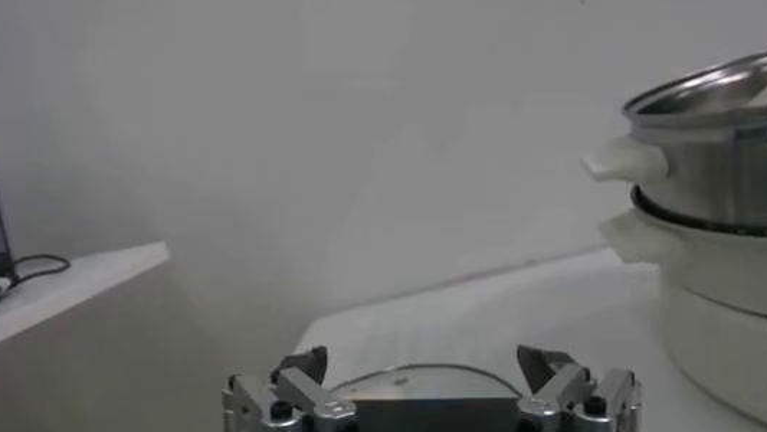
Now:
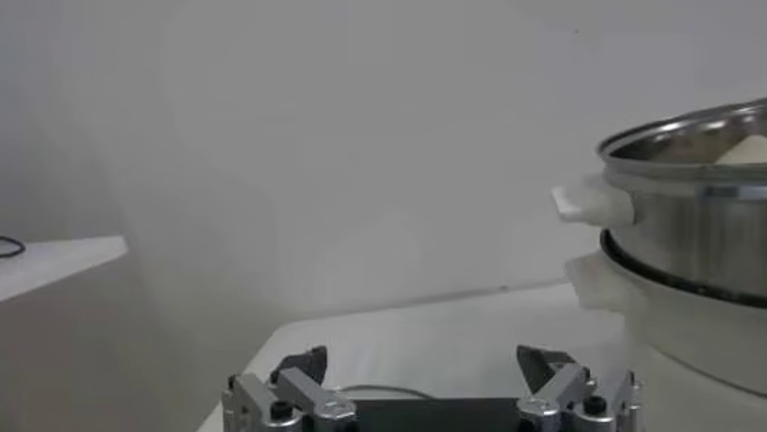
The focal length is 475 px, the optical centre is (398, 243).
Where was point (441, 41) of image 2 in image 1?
[449, 24]
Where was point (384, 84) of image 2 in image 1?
[397, 72]
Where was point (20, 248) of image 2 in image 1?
[66, 264]
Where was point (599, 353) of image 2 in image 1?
[629, 315]
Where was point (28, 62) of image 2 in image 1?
[50, 86]
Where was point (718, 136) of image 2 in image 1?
[740, 87]
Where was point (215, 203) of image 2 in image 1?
[241, 206]
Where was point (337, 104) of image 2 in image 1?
[352, 97]
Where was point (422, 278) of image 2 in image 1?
[449, 260]
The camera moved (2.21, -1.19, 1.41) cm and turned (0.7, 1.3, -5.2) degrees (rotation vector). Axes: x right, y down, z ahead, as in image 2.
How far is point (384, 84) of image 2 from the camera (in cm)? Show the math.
Same point in image 1: (397, 72)
Lens distortion: small
Corrected for the turn = (397, 72) rotated by (-0.7, -1.3, 5.2) degrees = (401, 79)
Disparity in x = 401 - 384 = 17 px
Pixels from centre = 401 - 398 = 3 px
Depth = (focal length * move right - pixels from centre * move ahead) / disparity = (475 * 2.21 - 3 * 1.41) / 17 = (1049.75 - 4.23) / 17 = 1045.52 / 17 = 61.5 cm
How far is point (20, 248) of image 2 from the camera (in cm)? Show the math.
Same point in image 1: (66, 264)
Lens distortion: small
Corrected for the turn = (66, 264) rotated by (-0.7, -1.3, 5.2) degrees = (49, 239)
Disparity in x = 49 - 20 = 29 px
Pixels from centre = 49 - 398 = -349 px
Depth = (focal length * move right - pixels from centre * move ahead) / disparity = (475 * 2.21 - (-349) * 1.41) / 29 = (1049.75 - (-492.09)) / 29 = 1541.84 / 29 = 53.2 cm
